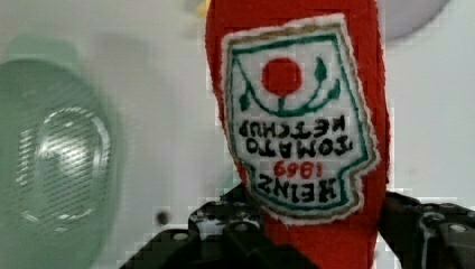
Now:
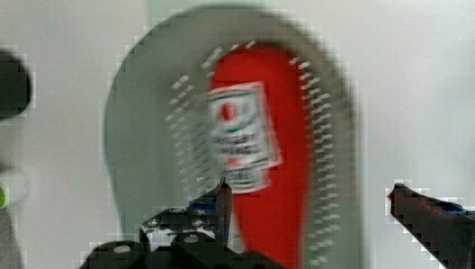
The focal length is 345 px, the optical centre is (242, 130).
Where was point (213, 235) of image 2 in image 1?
on the gripper
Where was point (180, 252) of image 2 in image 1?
on the gripper
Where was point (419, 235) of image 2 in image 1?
on the gripper
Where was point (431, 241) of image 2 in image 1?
on the gripper
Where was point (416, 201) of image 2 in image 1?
on the gripper
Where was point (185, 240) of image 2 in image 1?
on the gripper
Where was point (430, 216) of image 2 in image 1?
on the gripper
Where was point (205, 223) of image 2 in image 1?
on the gripper
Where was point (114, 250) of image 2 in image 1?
on the gripper
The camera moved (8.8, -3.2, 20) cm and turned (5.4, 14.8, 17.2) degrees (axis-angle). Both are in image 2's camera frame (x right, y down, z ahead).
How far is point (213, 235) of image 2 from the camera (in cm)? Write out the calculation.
Same point in image 1: it moves with the camera, so can't triangulate
Depth: about 10.9 cm
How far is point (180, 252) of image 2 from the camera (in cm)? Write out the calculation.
Same point in image 1: it moves with the camera, so can't triangulate
Depth: about 9.8 cm
